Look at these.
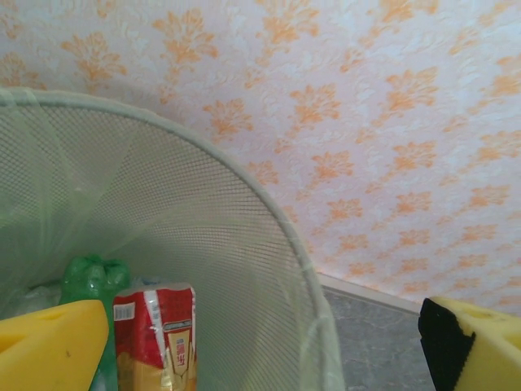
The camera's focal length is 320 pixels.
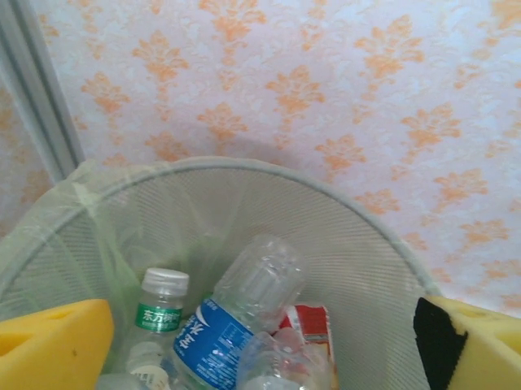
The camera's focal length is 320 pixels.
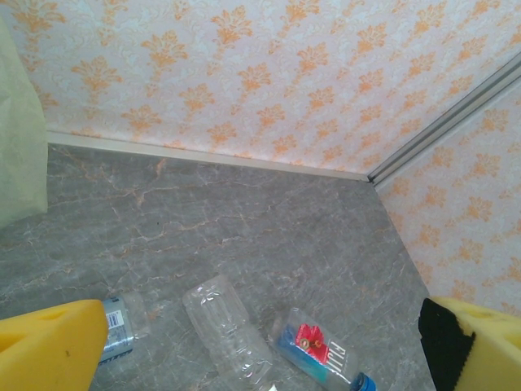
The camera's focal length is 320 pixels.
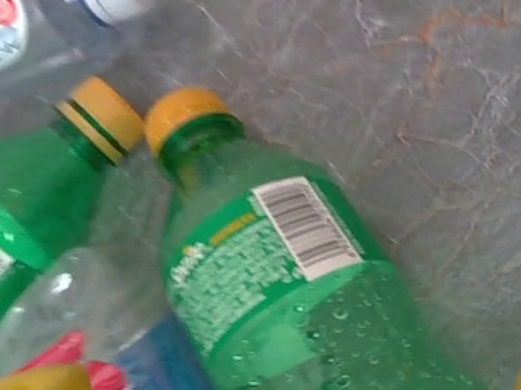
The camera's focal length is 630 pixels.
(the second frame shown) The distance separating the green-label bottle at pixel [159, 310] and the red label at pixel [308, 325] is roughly 5.1 inches.
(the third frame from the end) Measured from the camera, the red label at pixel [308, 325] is 10.8 inches away.
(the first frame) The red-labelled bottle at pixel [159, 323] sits 9.5 inches from the camera.
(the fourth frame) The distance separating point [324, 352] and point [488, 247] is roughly 3.0 inches.
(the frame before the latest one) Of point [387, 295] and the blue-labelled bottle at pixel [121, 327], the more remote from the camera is point [387, 295].
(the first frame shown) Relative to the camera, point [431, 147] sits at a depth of 14.6 inches.
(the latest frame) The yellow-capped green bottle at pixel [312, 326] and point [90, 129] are 4.8 inches apart.
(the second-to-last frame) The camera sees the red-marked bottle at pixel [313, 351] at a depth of 16.0 inches.
